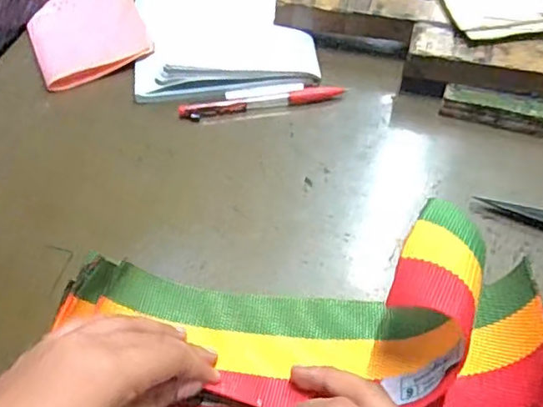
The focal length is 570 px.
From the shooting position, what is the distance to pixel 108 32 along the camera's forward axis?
1.692 feet

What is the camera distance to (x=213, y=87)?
0.48 m

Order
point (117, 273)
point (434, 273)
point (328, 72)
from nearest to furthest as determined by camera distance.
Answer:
1. point (434, 273)
2. point (117, 273)
3. point (328, 72)

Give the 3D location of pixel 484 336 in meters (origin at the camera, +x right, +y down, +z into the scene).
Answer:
(0.113, 0.071, 0.304)

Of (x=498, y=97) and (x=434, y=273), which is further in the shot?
(x=498, y=97)

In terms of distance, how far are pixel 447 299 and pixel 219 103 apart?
0.882 ft

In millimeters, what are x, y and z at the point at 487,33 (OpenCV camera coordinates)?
(162, -127, 449)

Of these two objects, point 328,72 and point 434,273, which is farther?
point 328,72

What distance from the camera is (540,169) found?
0.43 meters

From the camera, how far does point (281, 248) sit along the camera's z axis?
0.40 metres

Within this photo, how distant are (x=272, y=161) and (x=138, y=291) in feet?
0.52

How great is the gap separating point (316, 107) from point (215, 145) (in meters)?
0.09

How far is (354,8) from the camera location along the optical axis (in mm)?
483

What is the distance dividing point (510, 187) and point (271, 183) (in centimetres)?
17.3

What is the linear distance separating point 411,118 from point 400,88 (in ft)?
0.11

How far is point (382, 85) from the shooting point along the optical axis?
0.49 m

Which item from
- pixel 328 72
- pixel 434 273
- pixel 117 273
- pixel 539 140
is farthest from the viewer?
pixel 328 72

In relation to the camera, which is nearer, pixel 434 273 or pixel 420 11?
pixel 434 273

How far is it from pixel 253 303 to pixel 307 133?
0.16 meters

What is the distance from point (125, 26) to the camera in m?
0.52

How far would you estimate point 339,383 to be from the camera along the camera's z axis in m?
0.29

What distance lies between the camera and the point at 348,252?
1.278ft

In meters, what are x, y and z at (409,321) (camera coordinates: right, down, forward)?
(0.079, 0.068, 0.326)
